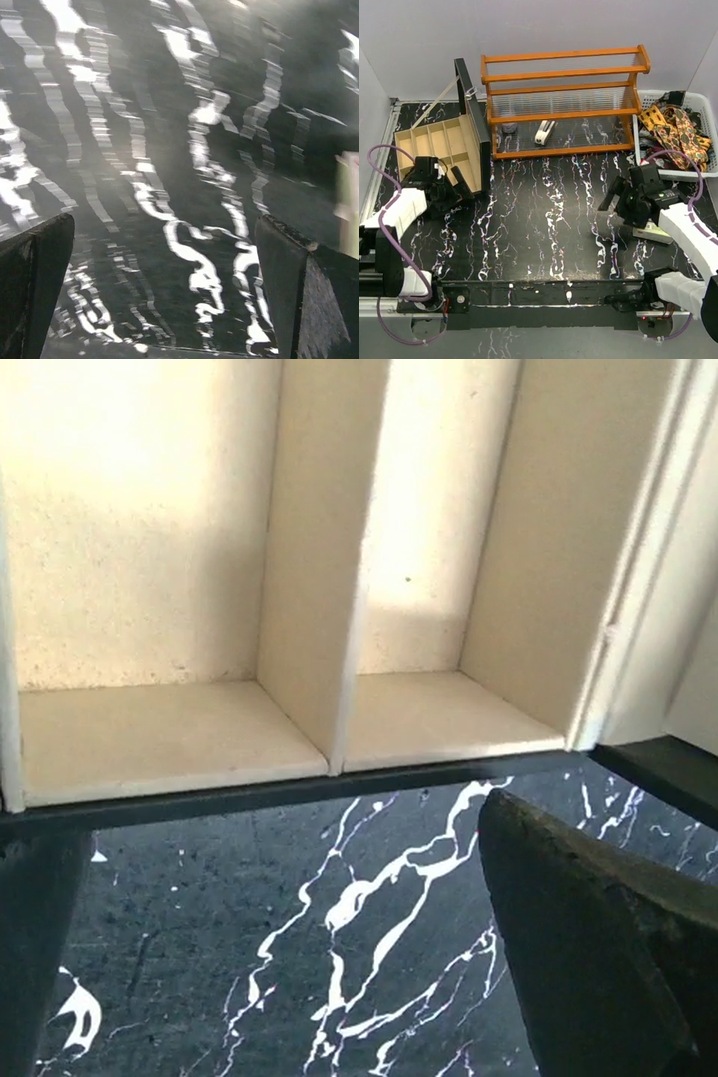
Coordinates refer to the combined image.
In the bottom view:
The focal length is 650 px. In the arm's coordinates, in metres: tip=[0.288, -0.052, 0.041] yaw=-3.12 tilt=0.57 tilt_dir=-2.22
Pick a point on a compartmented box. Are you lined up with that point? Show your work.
Compartmented box: at (166, 735)
Going straight down, the gripper lands at: (247, 751)
Error right in the image ≈ -0.025 m
Error up in the image ≈ 0.024 m
Image right, in the arm's axes = (cos(yaw), sin(yaw)) = (cos(-3.12), sin(-3.12)) = (-1.000, -0.022)
Image up, in the arm's axes = (-sin(yaw), cos(yaw)) = (0.022, -1.000)
Move = error right × image right + error up × image up = -0.025 × (-1.000, -0.022) + 0.024 × (0.022, -1.000) = (0.026, -0.023) m
New position = tip + move = (0.288, -0.052) + (0.026, -0.023) = (0.314, -0.075) m
Distance to move = √(0.026² + (-0.023)²) = 0.035 m
Lined up (within 0.02 m)? 0.035 ≥ 0.02, so no
